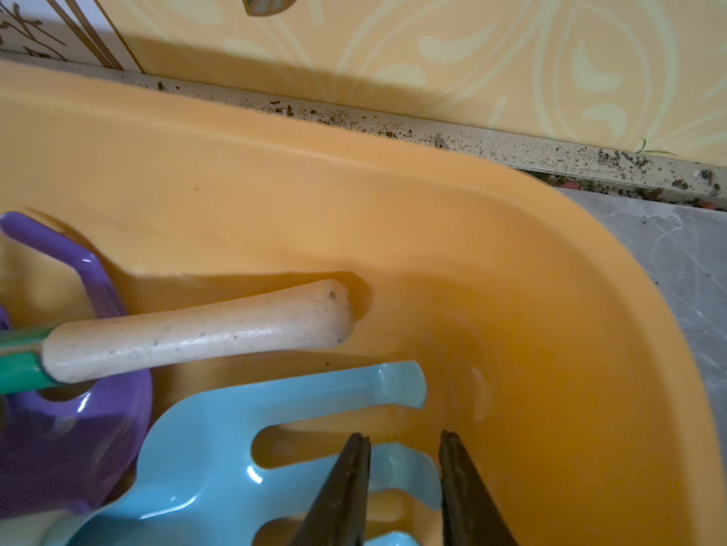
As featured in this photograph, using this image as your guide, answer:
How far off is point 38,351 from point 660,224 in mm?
249

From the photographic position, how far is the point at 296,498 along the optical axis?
103mm

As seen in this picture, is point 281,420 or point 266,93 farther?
point 266,93

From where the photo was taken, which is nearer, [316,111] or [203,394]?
[203,394]

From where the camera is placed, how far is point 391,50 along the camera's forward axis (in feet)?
0.456

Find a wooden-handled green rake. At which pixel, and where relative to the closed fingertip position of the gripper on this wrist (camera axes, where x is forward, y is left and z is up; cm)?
(196, 330), offset (0.3, 6.0, 3.5)

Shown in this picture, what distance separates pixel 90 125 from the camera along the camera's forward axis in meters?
0.077

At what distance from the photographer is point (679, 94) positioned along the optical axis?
0.409 ft

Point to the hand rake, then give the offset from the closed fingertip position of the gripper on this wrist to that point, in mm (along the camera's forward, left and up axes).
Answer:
(216,454), offset (10, 57, -4)

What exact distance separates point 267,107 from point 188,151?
0.347 feet

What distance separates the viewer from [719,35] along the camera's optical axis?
10.3cm

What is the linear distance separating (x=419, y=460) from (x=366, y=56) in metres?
0.159

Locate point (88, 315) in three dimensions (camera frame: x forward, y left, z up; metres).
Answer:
(0.123, 0.099, -0.015)

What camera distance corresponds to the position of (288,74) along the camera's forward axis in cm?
15.8

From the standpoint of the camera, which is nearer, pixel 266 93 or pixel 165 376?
pixel 165 376

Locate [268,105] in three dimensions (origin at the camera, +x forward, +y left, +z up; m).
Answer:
(0.167, 0.049, 0.082)

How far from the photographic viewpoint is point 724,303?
0.422ft

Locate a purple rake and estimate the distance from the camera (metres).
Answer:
(46, 454), 0.104 metres

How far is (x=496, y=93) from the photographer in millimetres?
147

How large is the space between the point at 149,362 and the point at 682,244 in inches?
9.03
